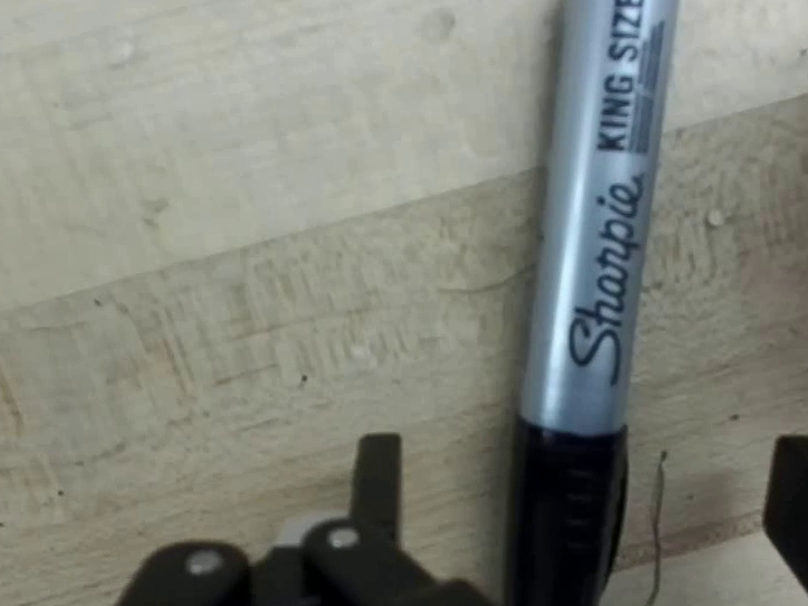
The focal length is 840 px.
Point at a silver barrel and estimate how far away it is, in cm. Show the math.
Position in the image: (597, 261)
Opposite edges: (547, 194), (651, 208)
Size in pixels = √((651 - 547)² + (208 - 194)²) = 105 px
Physical size ≈ 2.0 cm
Depth = focal length × physical size / size in pixels = 840 × 2.0 / 105 = 16.0 cm
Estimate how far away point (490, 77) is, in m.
0.168
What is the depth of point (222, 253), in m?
0.172
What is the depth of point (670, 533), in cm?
19.4
